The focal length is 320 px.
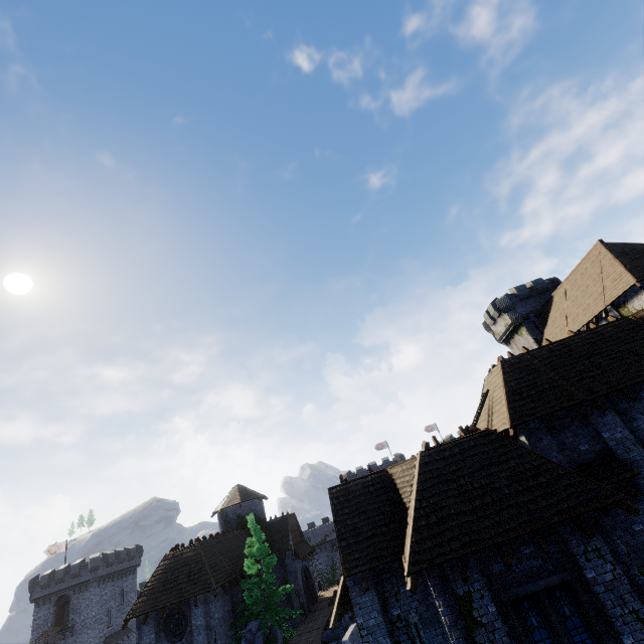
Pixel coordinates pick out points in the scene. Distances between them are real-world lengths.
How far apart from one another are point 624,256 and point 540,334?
13.5 m

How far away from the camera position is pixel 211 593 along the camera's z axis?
23.8m

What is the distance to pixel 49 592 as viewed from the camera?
162 feet

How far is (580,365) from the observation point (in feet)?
50.9

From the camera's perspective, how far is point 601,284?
26125 mm

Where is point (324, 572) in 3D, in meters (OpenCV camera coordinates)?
(0.44, 43.68, 56.25)

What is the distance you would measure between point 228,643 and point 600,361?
1207 inches

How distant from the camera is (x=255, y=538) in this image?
2759 cm

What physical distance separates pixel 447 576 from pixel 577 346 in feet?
42.9

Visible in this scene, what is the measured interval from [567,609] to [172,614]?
87.1 feet

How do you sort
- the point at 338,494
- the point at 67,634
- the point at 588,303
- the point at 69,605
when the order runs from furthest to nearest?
the point at 69,605 > the point at 67,634 > the point at 588,303 > the point at 338,494

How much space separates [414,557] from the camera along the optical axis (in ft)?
33.8

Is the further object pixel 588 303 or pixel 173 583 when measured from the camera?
pixel 588 303

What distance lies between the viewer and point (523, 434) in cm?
1406

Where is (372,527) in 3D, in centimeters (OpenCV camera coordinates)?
(219, 885, 1385)

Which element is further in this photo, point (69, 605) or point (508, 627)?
point (69, 605)

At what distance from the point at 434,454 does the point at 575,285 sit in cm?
2761

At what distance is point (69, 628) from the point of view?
46.8 metres

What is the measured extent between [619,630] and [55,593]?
234 ft

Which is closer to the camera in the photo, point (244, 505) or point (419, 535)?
point (419, 535)

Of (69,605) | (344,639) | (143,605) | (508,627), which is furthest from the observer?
(69,605)

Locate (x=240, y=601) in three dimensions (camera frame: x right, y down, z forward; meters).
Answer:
(-6.80, 23.44, 27.03)

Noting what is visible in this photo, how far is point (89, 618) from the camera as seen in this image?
155ft
